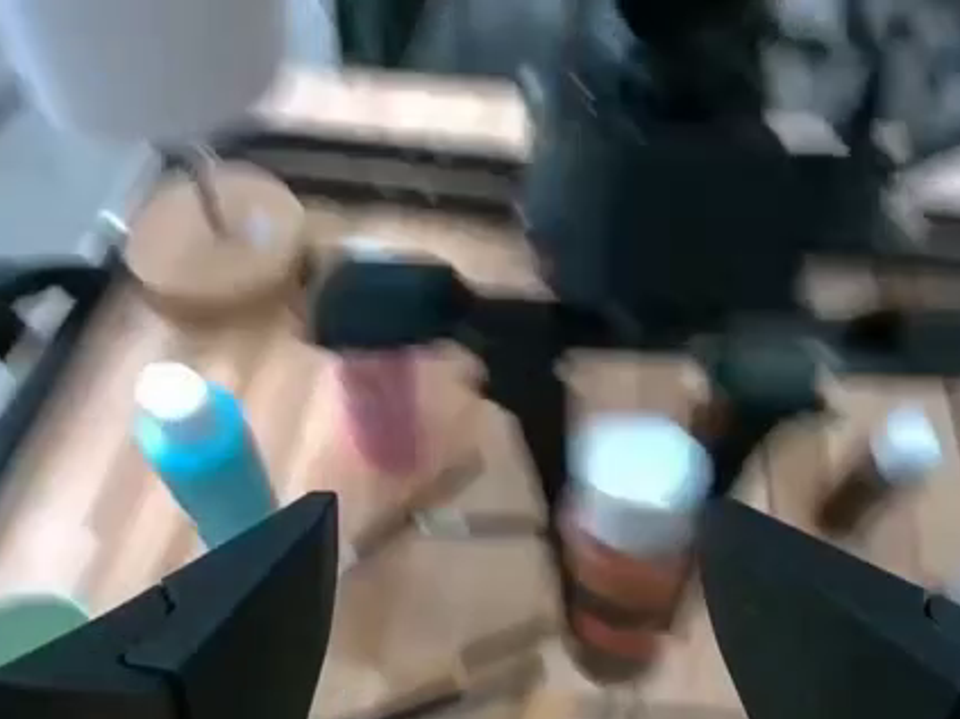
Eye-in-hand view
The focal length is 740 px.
How does the green cup compare with the white cap at pixel x=641, y=466 in distance from the camera? Answer closer or farther. Farther
Tell me if the green cup is up or down from the white cap at pixel x=641, y=466 in this photo. Down
I need the white cap at pixel x=641, y=466 at the green cup. Do I move it left or right in the picture? Left
Is the gripper opening of 50 mm wide enough to fit around the white cap at pixel x=641, y=466? Yes
